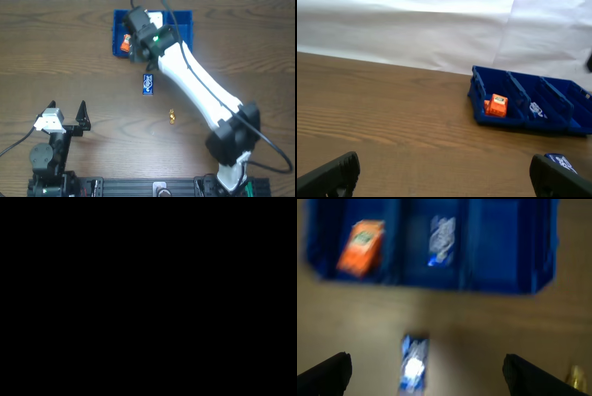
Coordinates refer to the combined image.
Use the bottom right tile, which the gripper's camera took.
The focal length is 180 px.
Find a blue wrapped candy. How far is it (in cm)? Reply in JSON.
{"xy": [414, 363], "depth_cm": 25.7}
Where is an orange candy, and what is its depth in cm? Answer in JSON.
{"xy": [361, 247], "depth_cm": 24.3}
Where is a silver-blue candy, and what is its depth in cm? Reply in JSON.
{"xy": [441, 239], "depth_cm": 26.6}
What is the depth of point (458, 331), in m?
0.287
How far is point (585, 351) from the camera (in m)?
0.289
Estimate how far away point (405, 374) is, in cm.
25.7
